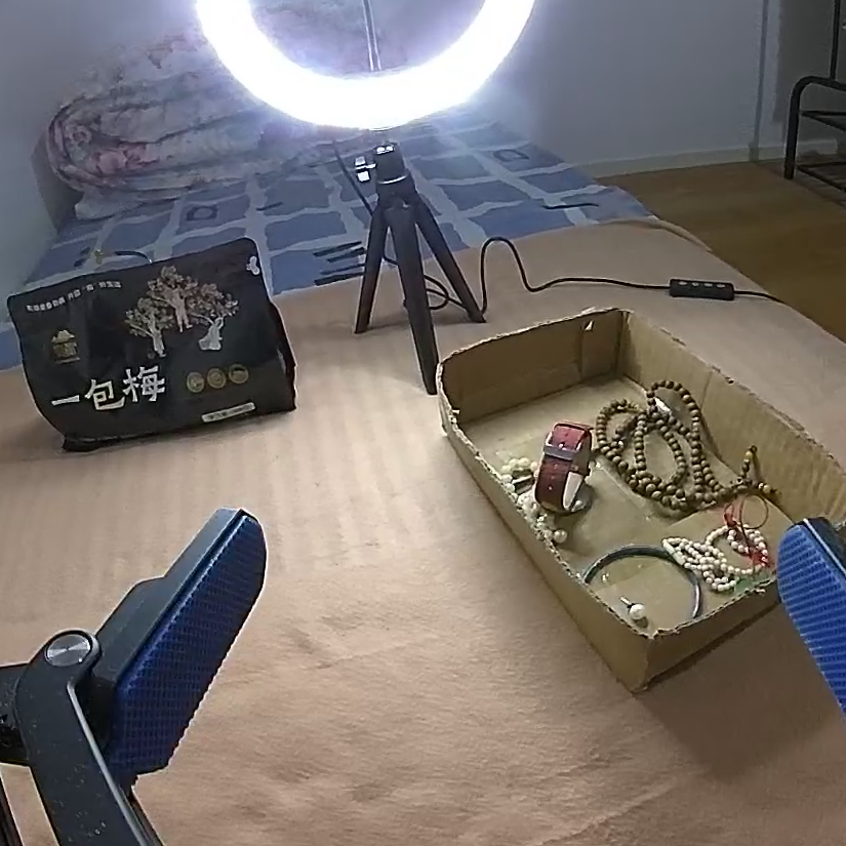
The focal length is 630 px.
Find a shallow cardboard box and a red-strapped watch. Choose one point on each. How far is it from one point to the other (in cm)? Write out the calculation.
Shallow cardboard box: pixel (804, 447), depth ≈ 35.5 cm
Red-strapped watch: pixel (563, 462), depth ≈ 36.1 cm
Difference in the image plane ≈ 14.9 cm
Depth difference = 36.1 − 35.5 = 0.6 cm
Distance = √(difference in the image plane² + depth difference²) = √(14.9² + 0.6²) = 14.9 cm
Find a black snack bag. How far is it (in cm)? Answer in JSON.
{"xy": [155, 350], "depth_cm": 45.0}
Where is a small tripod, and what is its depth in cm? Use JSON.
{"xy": [392, 179], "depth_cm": 49.4}
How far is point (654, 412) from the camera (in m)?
0.453
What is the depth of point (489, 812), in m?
0.232
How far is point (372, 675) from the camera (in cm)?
29.8
